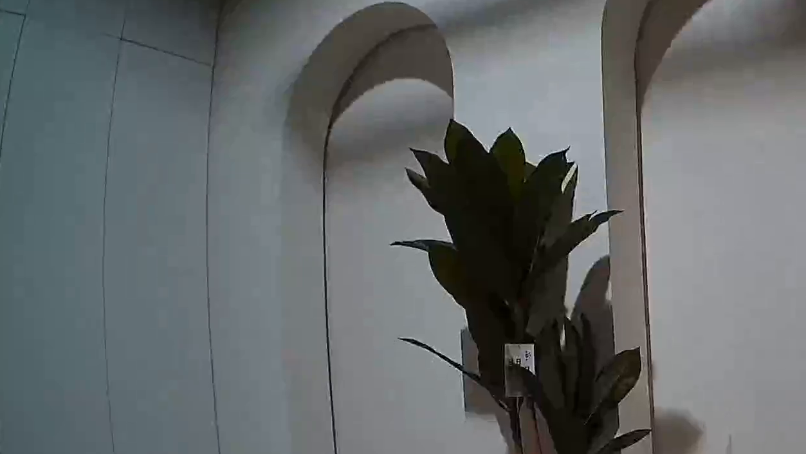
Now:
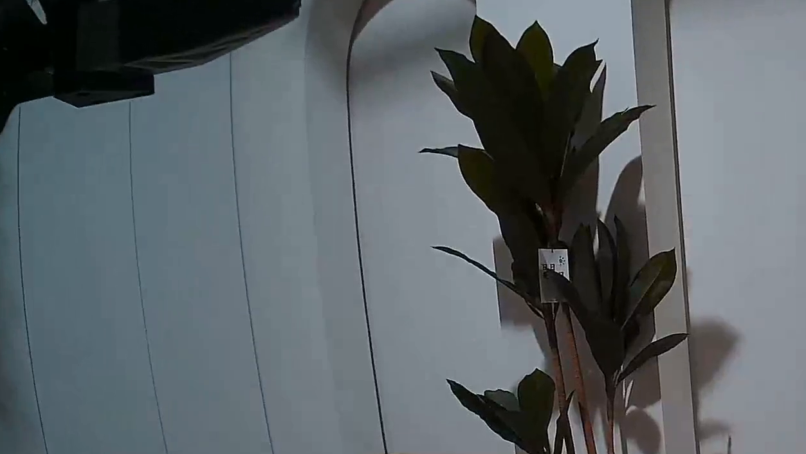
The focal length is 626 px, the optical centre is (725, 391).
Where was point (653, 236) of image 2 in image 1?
[619, 334]
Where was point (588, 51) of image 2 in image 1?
[560, 157]
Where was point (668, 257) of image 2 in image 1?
[633, 355]
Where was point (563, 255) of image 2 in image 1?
[529, 350]
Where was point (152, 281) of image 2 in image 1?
[118, 354]
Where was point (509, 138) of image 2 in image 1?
[479, 238]
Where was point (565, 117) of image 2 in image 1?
[536, 218]
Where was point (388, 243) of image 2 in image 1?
[356, 326]
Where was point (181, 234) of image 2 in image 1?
[150, 308]
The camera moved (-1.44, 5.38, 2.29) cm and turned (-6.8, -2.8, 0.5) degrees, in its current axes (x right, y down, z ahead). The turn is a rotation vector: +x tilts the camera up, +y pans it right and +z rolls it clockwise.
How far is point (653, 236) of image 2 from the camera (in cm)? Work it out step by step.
In image 1: (619, 334)
Lens distortion: small
Corrected for the turn = (619, 334) rotated by (6.8, 2.8, -0.5) degrees = (648, 259)
Parallax in y = 259 − 236 = 23 px
Pixels from centre = 259 − 391 = -132 px
Depth = (focal length × move down − pixels from centre × move ahead) / parallax = (626 × 5.38 − (-132) × 2.29) / 23 = (3367.88 − (-302.28)) / 23 = 3670.16 / 23 = 159.6 cm
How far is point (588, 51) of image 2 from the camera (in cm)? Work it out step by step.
In image 1: (560, 157)
Lens distortion: too large to triangulate
Depth by eye ≈ 126.4 cm
